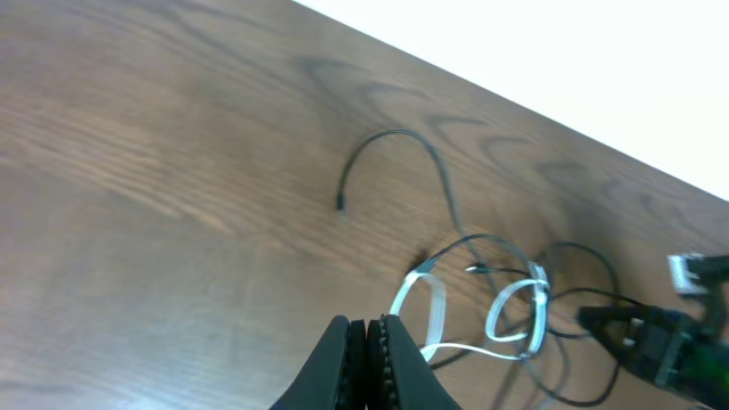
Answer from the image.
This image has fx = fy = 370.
| estimated depth of the spot at pixel (517, 288) | 51.7 cm |
| sensor-to-spot at pixel (46, 175) distance | 37.7 cm |
| the spot at pixel (619, 89) distance from the spot at pixel (46, 175) | 73.8 cm |
| lens-to-spot at pixel (56, 134) distance | 39.0 cm |
| depth of the spot at pixel (619, 89) | 54.4 cm |
| the spot at pixel (67, 152) depth value | 38.9 cm |
| the spot at pixel (210, 235) distance from viewpoint | 41.1 cm |
| 3D distance between the spot at pixel (67, 152) and the spot at pixel (210, 235) | 17.1 cm |
